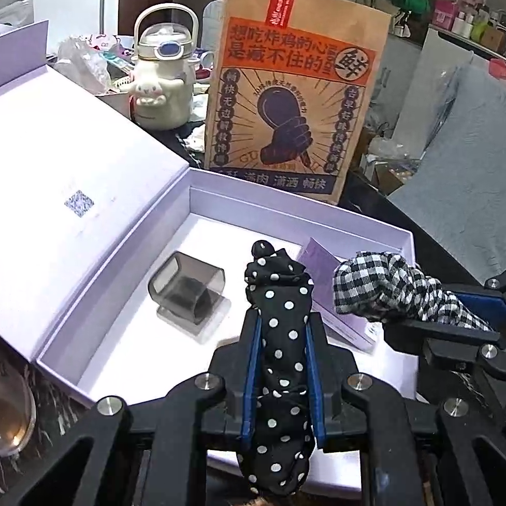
Which side of the black polka-dot hair clip, left or right in the camera view, faces away from the lid?
Right.
Using a depth slice that isolates whichever of the lid and the black polka-dot hair clip is nearer, would the slice exclude the black polka-dot hair clip?
No.
To stop the lid from being pushed sideways into the black polka-dot hair clip, which side of the lid should a stopper go on, right or left, as the camera sees it?
Right.
If the lid gets picked up only if it is not closer to the camera than the black polka-dot hair clip, does the lid get picked up?
Yes.
